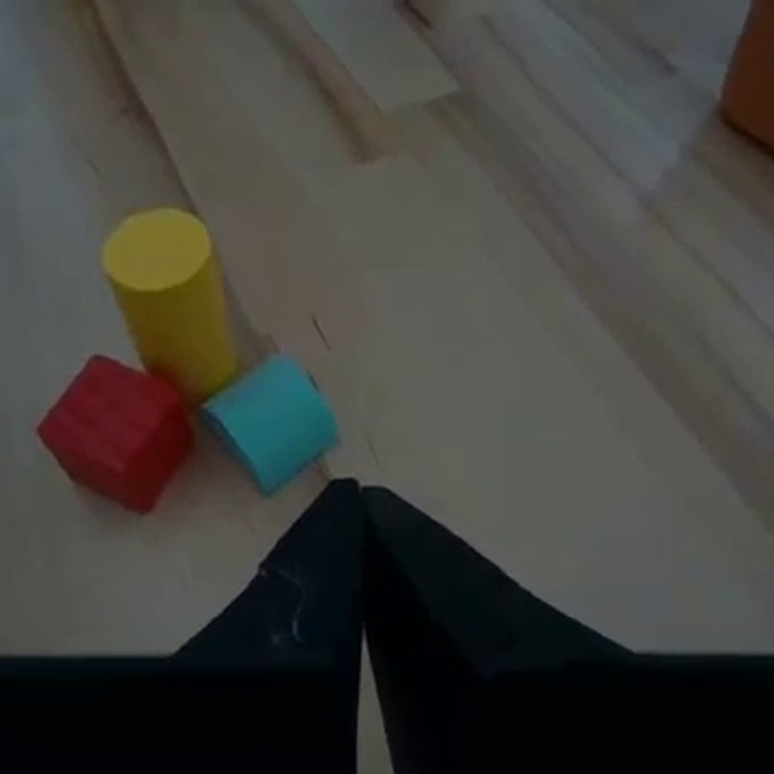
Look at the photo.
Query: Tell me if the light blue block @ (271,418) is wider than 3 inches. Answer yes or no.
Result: No
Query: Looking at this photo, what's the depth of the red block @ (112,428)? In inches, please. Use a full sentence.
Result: Relative to the camera, the red block @ (112,428) sits at a depth of 7.6 inches.
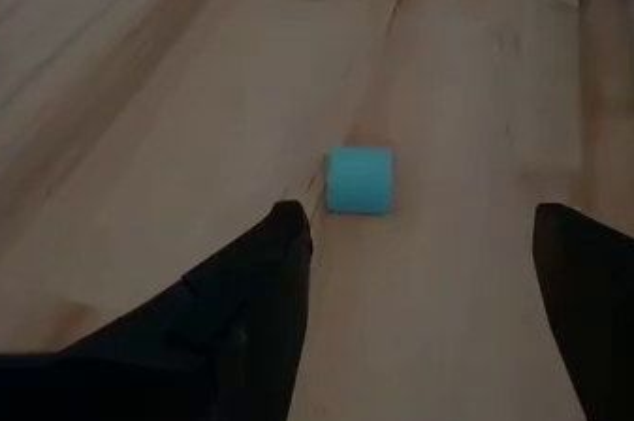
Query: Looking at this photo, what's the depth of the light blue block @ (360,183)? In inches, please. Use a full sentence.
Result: Relative to the camera, the light blue block @ (360,183) sits at a depth of 11.3 inches.
